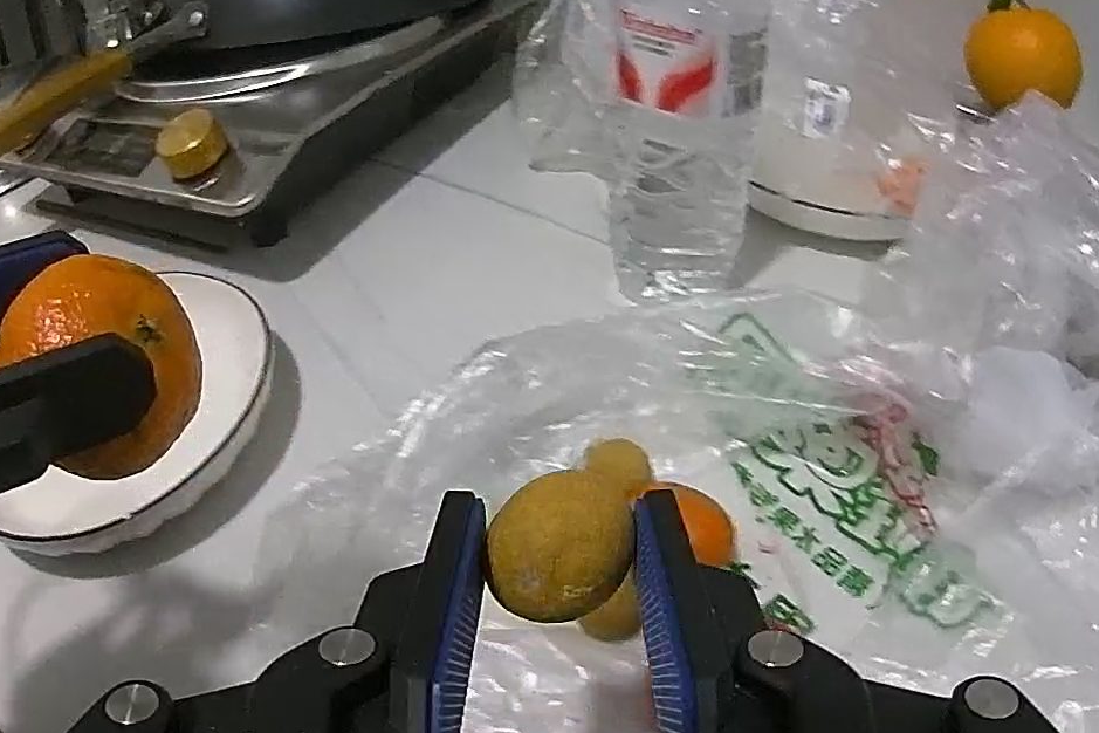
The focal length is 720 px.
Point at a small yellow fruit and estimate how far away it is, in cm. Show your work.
Pixel: (563, 529)
Endpoints: (560, 471), (560, 621)
Apparent span = 621 - 471 = 150 px
Physical span ≈ 2.5 cm
Distance = focal length × physical span / apparent span = 720 × 2.5 / 150 = 12.0 cm
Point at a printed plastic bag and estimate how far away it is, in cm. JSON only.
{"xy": [1050, 567], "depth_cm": 22.6}
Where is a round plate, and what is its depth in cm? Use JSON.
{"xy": [55, 514], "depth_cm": 25.0}
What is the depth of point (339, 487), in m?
0.270
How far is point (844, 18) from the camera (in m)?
0.359
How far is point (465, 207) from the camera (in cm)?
45.6
